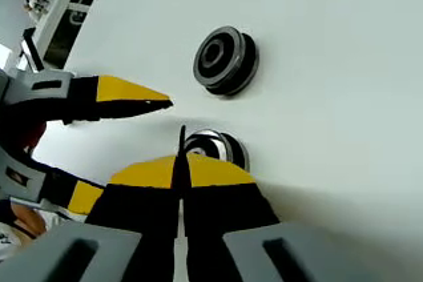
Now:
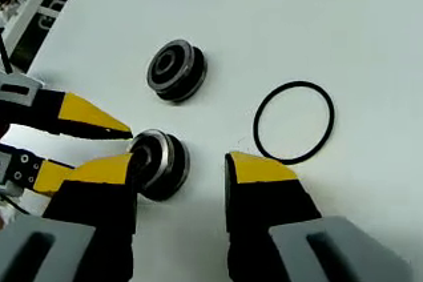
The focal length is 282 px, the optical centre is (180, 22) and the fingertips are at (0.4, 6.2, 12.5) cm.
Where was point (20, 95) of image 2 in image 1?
[53, 89]
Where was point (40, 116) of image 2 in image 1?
[77, 105]
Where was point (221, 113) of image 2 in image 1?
[278, 105]
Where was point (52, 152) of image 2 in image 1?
[85, 168]
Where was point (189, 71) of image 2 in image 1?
[241, 61]
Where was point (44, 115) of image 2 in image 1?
[81, 102]
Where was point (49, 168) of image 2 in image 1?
[83, 188]
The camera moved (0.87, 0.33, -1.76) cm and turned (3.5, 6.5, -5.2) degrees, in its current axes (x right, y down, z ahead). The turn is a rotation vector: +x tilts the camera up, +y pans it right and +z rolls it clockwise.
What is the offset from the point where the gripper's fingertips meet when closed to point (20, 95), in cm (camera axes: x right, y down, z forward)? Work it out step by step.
Match in image 1: (53, 89)
Lens distortion: too large to triangulate
Estimated depth ≈ 16.3 cm
Right of the camera ≈ -10.7 cm
Down from the camera ≈ 4.9 cm
Offset = (right, down, depth) - fingertips = (-10.7, 4.9, 16.3) - (0.4, 6.2, 12.5) = (-11.1, -1.3, 3.8) cm
Between the fingers? no
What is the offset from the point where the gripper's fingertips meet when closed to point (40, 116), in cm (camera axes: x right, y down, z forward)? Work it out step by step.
Match in image 1: (77, 105)
Lens distortion: too large to triangulate
Estimated depth ≈ 15.7 cm
Right of the camera ≈ -8.9 cm
Down from the camera ≈ 6.0 cm
Offset = (right, down, depth) - fingertips = (-8.9, 6.0, 15.7) - (0.4, 6.2, 12.5) = (-9.3, -0.2, 3.2) cm
Between the fingers? no
